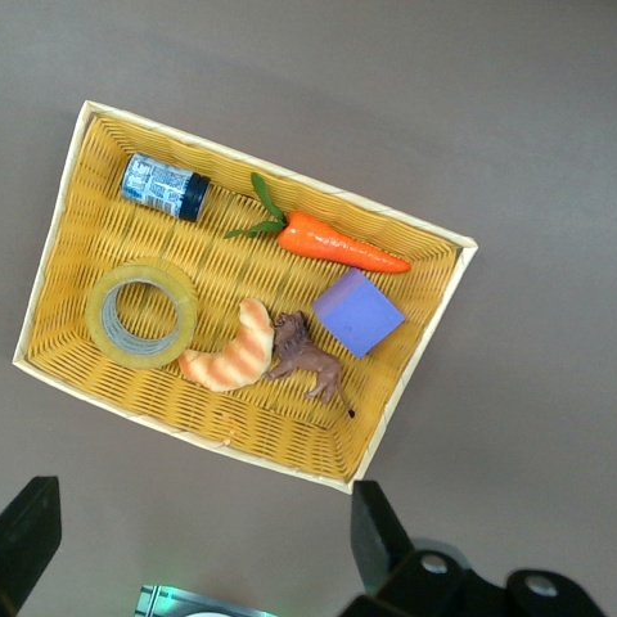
| sideways and up-down fingertip shift to the purple block | 11.9 centimeters right and 2.4 centimeters up |
| forward distance from fingertips along the tool axis to the purple block | 32.2 centimeters |
| the orange toy carrot distance from fingertips | 36.3 centimeters |
| the yellow wicker tray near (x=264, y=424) distance along gripper axis | 38.5 centimeters |
| the croissant depth along approach from the fingertips | 36.5 centimeters |
